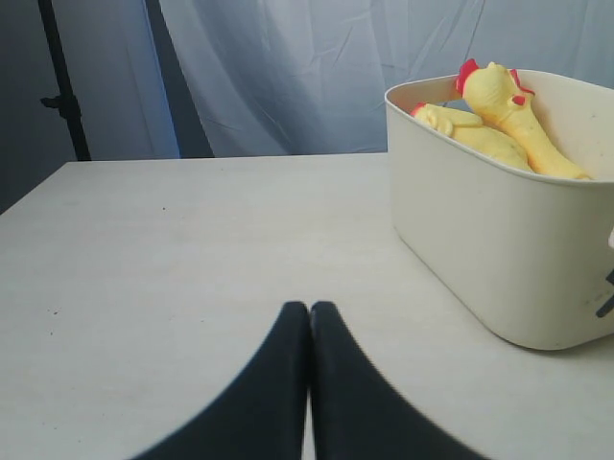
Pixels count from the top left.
Looking at pixel (x=181, y=74) and pixel (x=564, y=29), the one further back is pixel (x=181, y=74).
The estimated depth of pixel (x=226, y=102) from the camera is 36.7 in.
Pixel (x=507, y=310) is at a depth of 13.7 in.
Comparing how far pixel (x=156, y=285) and pixel (x=444, y=164) are from the camera, the nearer is pixel (x=444, y=164).
Pixel (x=342, y=124) appears at a camera distance of 35.4 in.
